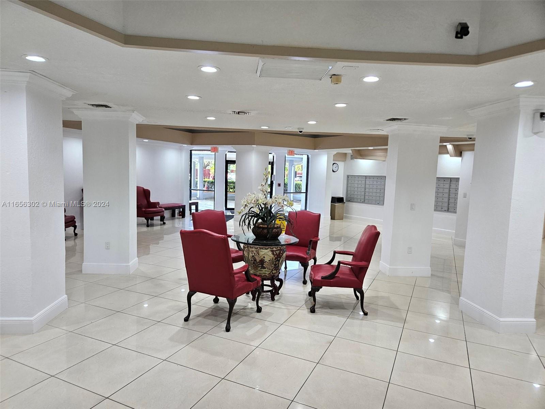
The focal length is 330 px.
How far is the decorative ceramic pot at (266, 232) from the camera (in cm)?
436.7
